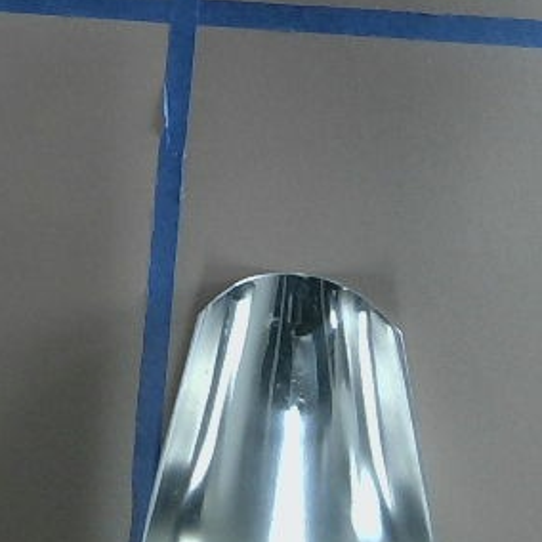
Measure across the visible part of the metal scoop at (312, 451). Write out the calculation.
Actual size ≈ 9.0 cm
Opposite edges: (163, 451), (418, 451)
Size in the image = 418 − 163 = 255 px
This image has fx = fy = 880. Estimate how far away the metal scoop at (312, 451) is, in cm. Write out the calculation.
Depth = focal length × actual size ÷ size in the image = 880 × 9.0 ÷ 255 = 31.1 cm
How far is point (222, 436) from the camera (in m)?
0.314
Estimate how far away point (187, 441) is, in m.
0.316
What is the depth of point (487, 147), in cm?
32.1
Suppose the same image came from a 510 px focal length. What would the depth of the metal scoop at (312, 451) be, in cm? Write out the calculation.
Depth = focal length × actual size ÷ size in the image = 510 × 9.0 ÷ 255 = 18.0 cm
